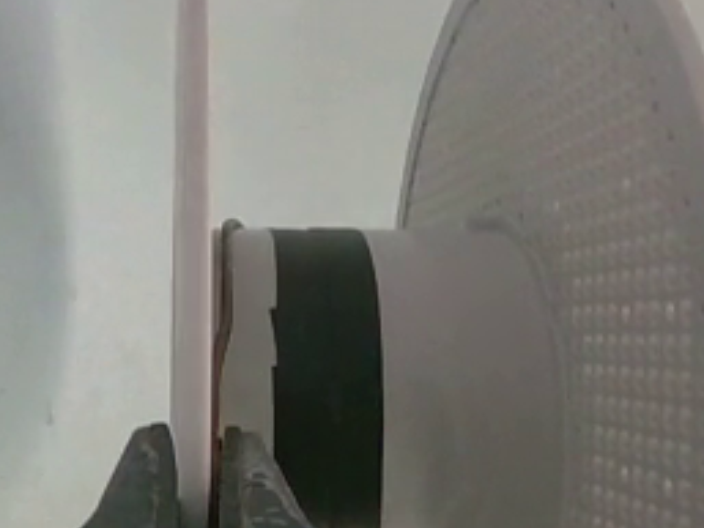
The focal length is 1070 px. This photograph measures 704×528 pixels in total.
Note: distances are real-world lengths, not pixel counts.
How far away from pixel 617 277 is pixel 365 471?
4.9cm

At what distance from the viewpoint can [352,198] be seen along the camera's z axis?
47.7 cm

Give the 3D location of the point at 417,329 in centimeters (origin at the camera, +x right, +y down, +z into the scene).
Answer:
(1.0, 1.1, 17.8)

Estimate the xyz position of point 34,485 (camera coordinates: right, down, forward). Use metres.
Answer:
(-0.117, 0.081, 0.380)

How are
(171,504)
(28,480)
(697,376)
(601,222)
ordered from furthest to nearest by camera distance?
(28,480), (601,222), (697,376), (171,504)

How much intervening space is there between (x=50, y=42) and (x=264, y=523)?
1.052 ft

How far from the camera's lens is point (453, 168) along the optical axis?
0.207 meters

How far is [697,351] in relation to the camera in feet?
0.444

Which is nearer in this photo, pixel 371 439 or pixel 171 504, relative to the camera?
pixel 171 504

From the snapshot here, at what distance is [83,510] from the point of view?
392 millimetres

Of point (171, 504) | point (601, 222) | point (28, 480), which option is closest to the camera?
point (171, 504)

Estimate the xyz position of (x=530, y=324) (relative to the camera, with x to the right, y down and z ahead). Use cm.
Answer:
(2.8, 1.0, 17.7)

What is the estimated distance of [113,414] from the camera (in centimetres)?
40.1

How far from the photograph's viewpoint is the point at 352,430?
169 mm

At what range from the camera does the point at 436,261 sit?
0.613 feet

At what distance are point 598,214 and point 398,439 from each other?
0.046 metres

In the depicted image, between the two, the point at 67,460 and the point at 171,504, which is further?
the point at 67,460

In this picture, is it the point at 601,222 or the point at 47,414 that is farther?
the point at 47,414

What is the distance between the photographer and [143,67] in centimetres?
41.3

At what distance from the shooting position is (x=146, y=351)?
1.348 ft

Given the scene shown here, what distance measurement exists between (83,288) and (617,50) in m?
0.279

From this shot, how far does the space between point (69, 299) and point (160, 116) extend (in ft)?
0.266

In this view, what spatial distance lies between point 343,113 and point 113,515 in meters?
0.380
